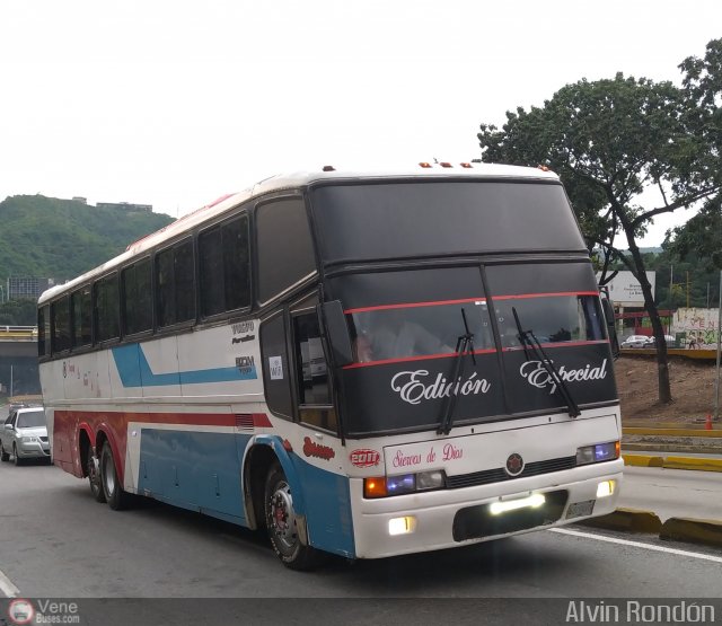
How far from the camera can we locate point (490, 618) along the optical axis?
6.63 meters

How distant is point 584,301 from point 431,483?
83.3 inches

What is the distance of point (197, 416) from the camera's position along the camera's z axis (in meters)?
10.5

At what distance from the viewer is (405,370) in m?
7.27

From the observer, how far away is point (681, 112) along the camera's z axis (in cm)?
3238

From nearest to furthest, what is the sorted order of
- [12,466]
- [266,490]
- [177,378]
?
[266,490]
[177,378]
[12,466]

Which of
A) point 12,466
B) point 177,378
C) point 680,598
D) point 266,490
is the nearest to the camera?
point 680,598

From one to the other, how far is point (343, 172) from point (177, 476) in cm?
498

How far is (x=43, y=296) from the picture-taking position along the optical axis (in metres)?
17.9

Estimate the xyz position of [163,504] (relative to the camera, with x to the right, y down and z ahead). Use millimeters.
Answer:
(-2923, 2832, 14641)

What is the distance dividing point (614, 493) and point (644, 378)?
34.3 meters

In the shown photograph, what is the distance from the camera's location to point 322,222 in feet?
25.2

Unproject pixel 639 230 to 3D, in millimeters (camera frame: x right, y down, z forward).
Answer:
(10097, -2990, 36000)

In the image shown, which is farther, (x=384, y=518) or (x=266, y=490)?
(x=266, y=490)

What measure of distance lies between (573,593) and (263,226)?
13.2 ft

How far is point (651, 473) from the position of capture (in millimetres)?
16484

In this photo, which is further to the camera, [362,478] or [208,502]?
[208,502]

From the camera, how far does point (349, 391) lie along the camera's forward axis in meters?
7.20

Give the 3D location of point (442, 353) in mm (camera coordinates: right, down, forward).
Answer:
(613, 304, 7434)

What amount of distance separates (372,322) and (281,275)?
1.30 meters

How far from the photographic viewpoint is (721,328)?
26.1 meters

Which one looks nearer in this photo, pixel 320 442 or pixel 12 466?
pixel 320 442

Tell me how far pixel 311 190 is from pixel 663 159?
27.3 metres
